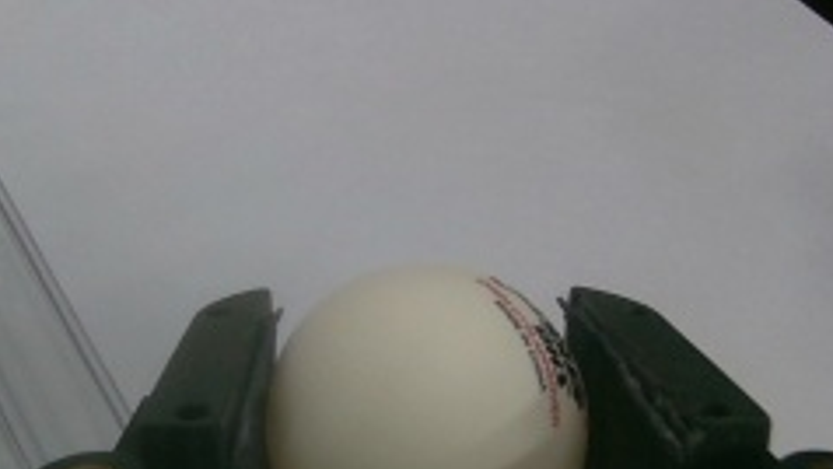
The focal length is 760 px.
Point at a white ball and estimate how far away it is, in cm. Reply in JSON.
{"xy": [425, 393], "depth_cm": 7.2}
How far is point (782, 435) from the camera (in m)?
0.286
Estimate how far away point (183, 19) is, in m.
0.322
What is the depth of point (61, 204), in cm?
25.0
